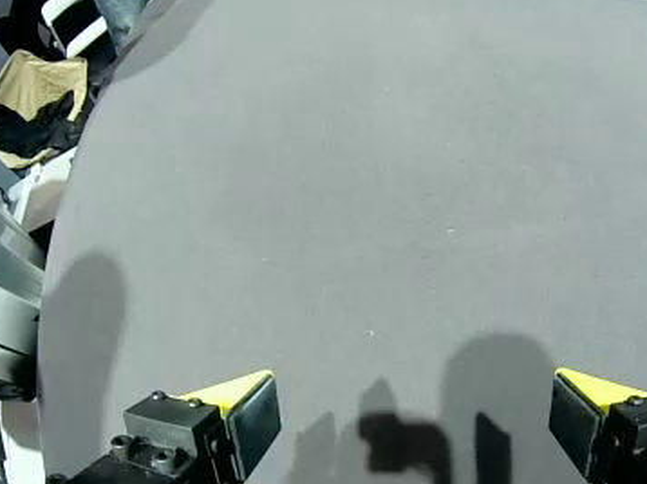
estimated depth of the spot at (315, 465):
20.9 centimeters
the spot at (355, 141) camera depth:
30.8 centimeters
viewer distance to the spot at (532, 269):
22.4 centimeters
